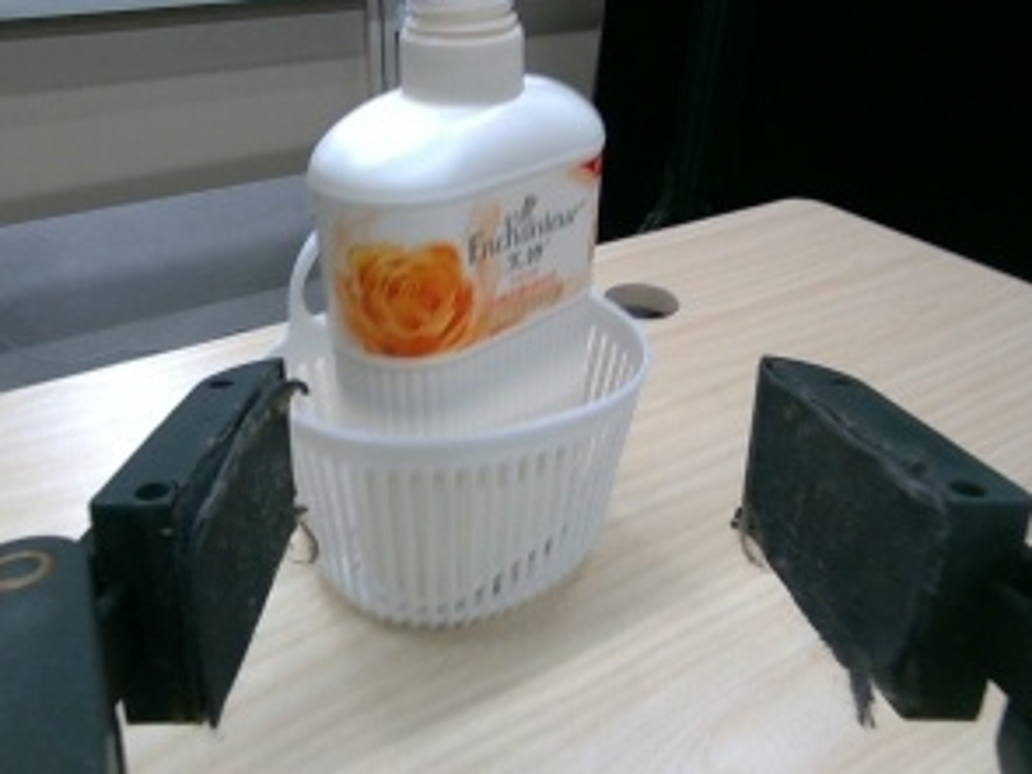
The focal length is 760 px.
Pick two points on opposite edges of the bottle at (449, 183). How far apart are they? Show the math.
Physical span ~ 8.8 cm
Edges: (309, 183), (596, 183)
Span in the image = 596 - 309 = 287 px
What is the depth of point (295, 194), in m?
2.392
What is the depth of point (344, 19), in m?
1.521
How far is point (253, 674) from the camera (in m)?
0.272
